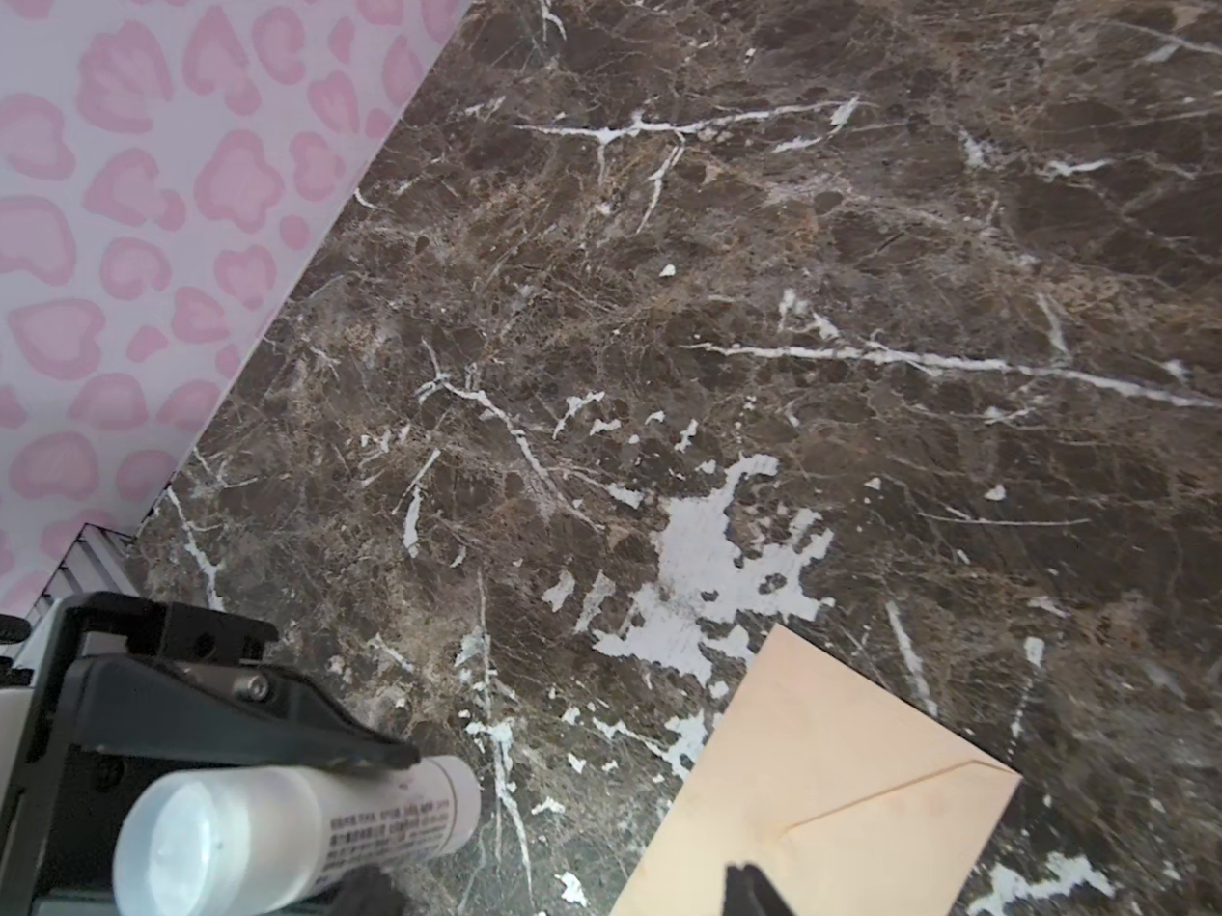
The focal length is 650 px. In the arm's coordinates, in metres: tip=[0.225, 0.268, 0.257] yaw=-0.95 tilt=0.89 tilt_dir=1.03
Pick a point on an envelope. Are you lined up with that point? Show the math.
Envelope: at (837, 792)
Spot straight below the gripper: (778, 750)
Gap right in the image ≈ 0.024 m
Gap up in the image ≈ -0.016 m
Image right, in the arm's axes = (cos(yaw), sin(yaw)) = (cos(-0.95), sin(-0.95)) = (0.582, -0.813)
Image up, in the arm's axes = (-sin(yaw), cos(yaw)) = (0.813, 0.582)
Move = gap right × image right + gap up × image up = 0.024 × (0.582, -0.813) + (-0.016) × (0.813, 0.582) = (0.001, -0.029) m
New position = tip + move = (0.225, 0.268) + (0.001, -0.029) = (0.226, 0.239) m
Distance to move = √(0.001² + (-0.029)²) = 0.029 m
Lined up (within 0.02 m)? 0.029 ≥ 0.02, so no
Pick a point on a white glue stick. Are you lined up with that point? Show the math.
White glue stick: at (238, 841)
Spot straight below the gripper: (778, 750)
Gap right in the image ≈ -0.063 m
Gap up in the image ≈ -0.003 m
Image right, in the arm's axes = (cos(yaw), sin(yaw)) = (cos(-0.95), sin(-0.95)) = (0.582, -0.813)
Image up, in the arm's axes = (-sin(yaw), cos(yaw)) = (0.813, 0.582)
Move = gap right × image right + gap up × image up = -0.063 × (0.582, -0.813) + (-0.003) × (0.813, 0.582) = (-0.039, 0.049) m
New position = tip + move = (0.225, 0.268) + (-0.039, 0.049) = (0.186, 0.317) m
Distance to move = √((-0.039)² + 0.049²) = 0.063 m
Lined up (within 0.02 m)? 0.063 ≥ 0.02, so no
